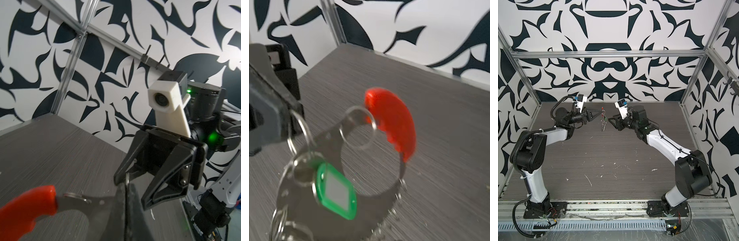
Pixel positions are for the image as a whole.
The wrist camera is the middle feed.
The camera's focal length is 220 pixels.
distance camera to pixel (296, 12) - 64.0 cm
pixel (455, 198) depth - 33.2 cm
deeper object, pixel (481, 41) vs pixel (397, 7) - pixel (397, 7)
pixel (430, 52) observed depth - 54.0 cm
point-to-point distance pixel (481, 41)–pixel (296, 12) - 49.7 cm
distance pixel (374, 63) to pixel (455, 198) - 38.3 cm
